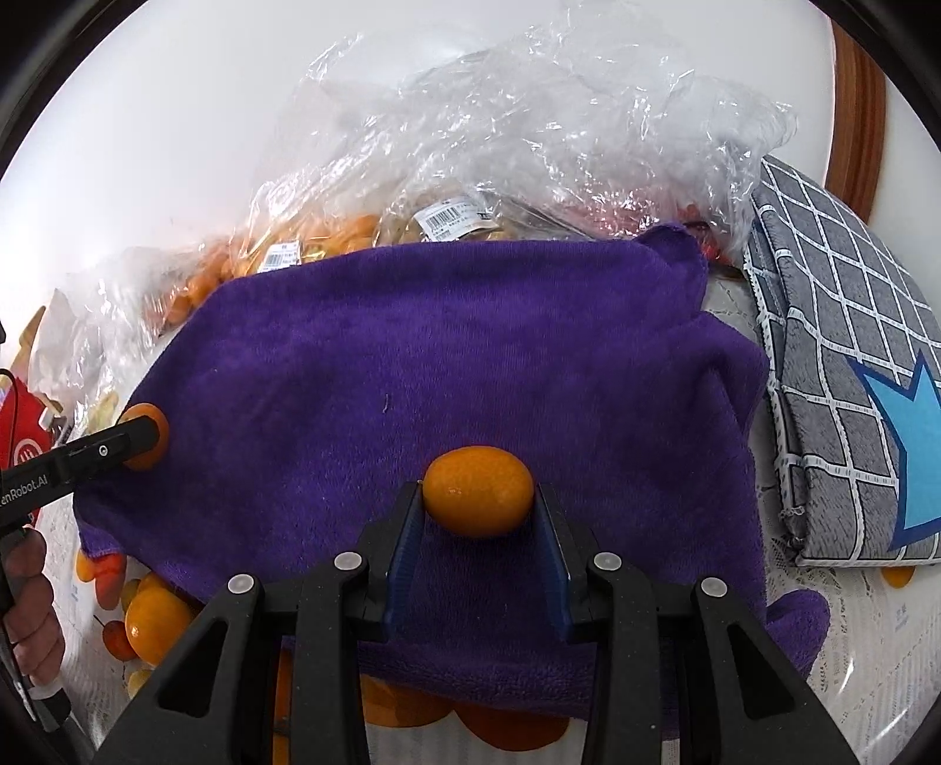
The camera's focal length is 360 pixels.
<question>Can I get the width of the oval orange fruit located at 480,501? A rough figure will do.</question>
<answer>4 centimetres.</answer>
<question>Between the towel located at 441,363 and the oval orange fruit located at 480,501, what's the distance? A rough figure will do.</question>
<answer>9 centimetres.</answer>
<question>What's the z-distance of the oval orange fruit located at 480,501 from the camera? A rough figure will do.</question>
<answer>10 centimetres.</answer>
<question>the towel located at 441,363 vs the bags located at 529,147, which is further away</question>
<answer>The bags.</answer>
